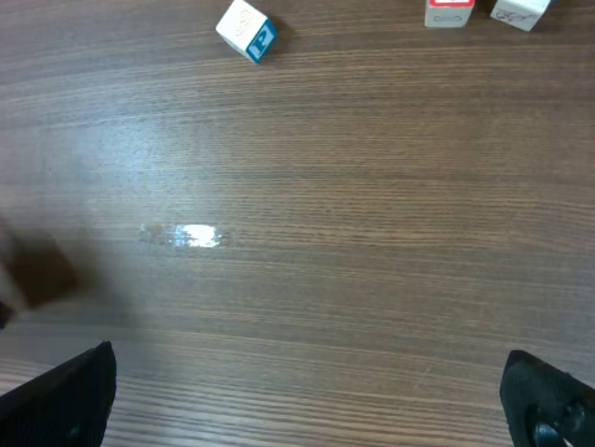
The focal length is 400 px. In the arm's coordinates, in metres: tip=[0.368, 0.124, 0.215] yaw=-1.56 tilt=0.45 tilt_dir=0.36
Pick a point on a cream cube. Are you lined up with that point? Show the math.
Cream cube: pixel (244, 26)
Spot straight below the gripper: (357, 266)
Gap right in the image ≈ -0.084 m
Gap up in the image ≈ 0.181 m
Image right, in the arm's axes = (cos(yaw), sin(yaw)) = (cos(-1.56), sin(-1.56)) = (0.011, -1.000)
Image up, in the arm's axes = (-sin(yaw), cos(yaw)) = (1.000, 0.011)
Move = gap right · image right + gap up · image up = -0.084 · (0.011, -1.000) + 0.181 · (1.000, 0.011) = (0.180, 0.086) m
New position = tip + move = (0.368, 0.124) + (0.180, 0.086) = (0.548, 0.210) m
Distance to move = √(0.180² + 0.086²) = 0.199 m
Lined up (within 0.02 m)? 0.199 ≥ 0.02, so no
